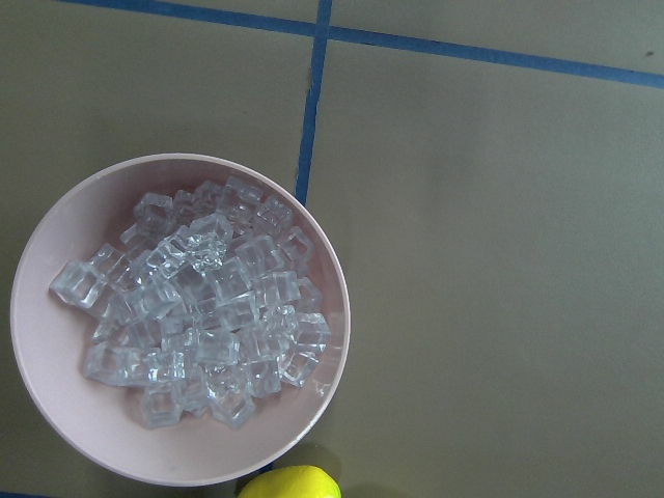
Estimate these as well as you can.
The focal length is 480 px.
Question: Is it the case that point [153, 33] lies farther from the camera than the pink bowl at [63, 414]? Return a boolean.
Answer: true

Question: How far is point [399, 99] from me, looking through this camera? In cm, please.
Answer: About 37.6 centimeters.

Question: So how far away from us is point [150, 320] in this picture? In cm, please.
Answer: It's 32.5 centimeters away.

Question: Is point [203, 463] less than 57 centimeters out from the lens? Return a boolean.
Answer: true

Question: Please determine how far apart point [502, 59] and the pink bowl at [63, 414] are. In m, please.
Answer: They're about 0.399 meters apart.

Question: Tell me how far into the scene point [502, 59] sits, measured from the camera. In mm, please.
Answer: The depth is 376 millimeters.

